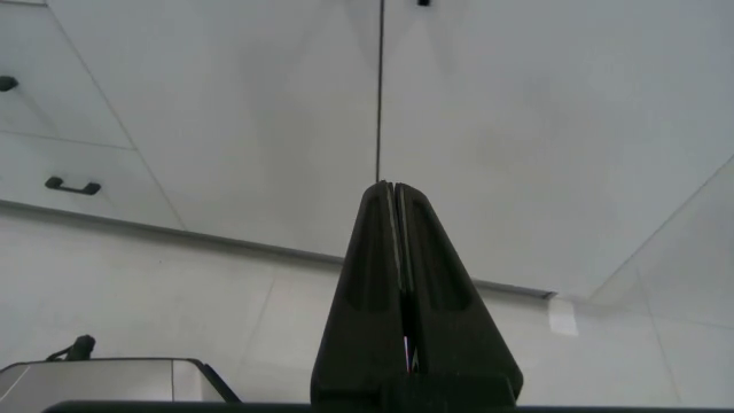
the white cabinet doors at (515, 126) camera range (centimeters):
44.0
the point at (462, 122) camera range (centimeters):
44.8
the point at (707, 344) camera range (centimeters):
68.9
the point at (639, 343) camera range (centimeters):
69.3
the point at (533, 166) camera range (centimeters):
48.0
